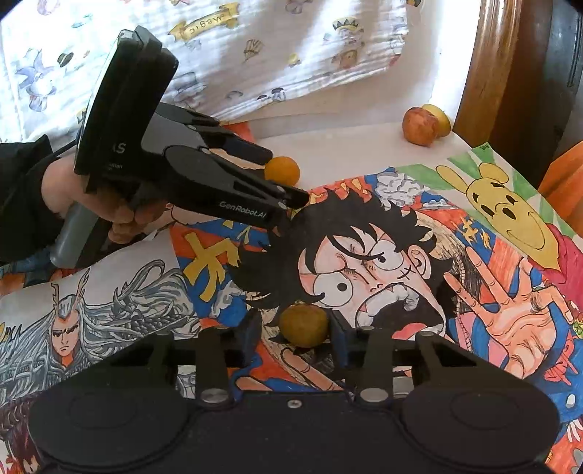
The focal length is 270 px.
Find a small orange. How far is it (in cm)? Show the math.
Location: (282, 170)
Endpoints: (265, 165), (300, 174)
Span in the image = √((300 - 265)² + (174 - 165)²) = 36 px
Physical span ≈ 3.4 cm
Distance = focal length × physical span / span in the image = 270 × 3.4 / 36 = 25.5 cm
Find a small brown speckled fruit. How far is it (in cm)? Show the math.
Location: (302, 323)
Endpoints: (302, 347), (304, 304)
Span in the image = √((304 - 302)² + (347 - 304)²) = 43 px
Physical span ≈ 2.5 cm
Distance = focal length × physical span / span in the image = 270 × 2.5 / 43 = 15.7 cm
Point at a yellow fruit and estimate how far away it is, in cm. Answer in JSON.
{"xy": [444, 130], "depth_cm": 36.9}
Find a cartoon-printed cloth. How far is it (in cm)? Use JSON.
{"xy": [246, 55], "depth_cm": 22.7}
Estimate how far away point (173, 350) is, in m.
0.08
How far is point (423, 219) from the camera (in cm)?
24.3
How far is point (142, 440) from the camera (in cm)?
3.7
